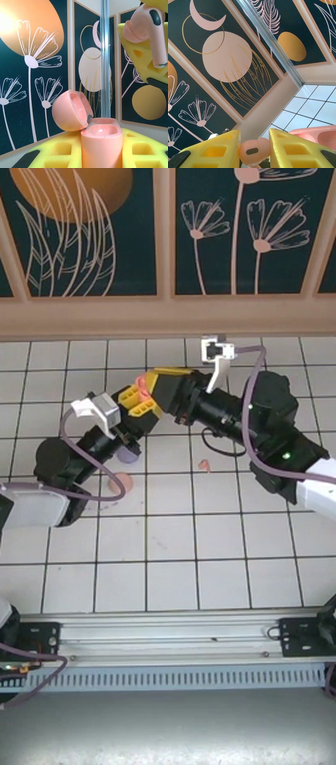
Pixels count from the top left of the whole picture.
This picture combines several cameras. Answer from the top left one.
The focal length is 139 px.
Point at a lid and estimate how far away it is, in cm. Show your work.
Position in the image: (71, 110)
Opposite edges: (62, 93), (80, 129)
Size in pixels = √((80 − 62)² + (129 − 93)²) = 40 px
Real size ≈ 2.3 cm
Distance = focal length × real size / size in pixels = 139 × 2.3 / 40 = 8.0 cm
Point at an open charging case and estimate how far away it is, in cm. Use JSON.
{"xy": [101, 140], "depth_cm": 6.5}
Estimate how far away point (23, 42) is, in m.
0.477
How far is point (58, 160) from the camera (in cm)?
6.0
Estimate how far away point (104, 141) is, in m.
0.064
